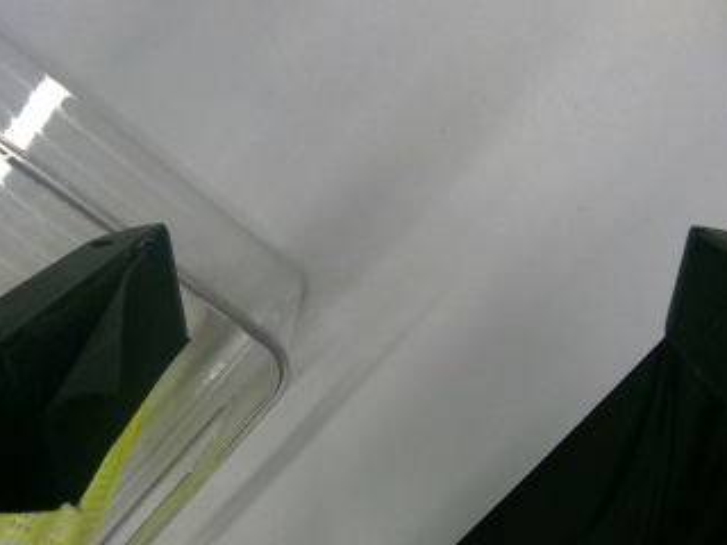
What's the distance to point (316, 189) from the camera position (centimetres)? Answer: 17.8
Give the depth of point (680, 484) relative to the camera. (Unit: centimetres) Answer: 22.5
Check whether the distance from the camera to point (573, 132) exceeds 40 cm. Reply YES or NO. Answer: NO
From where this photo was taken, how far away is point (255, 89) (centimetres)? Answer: 16.9
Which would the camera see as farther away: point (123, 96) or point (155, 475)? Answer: point (155, 475)
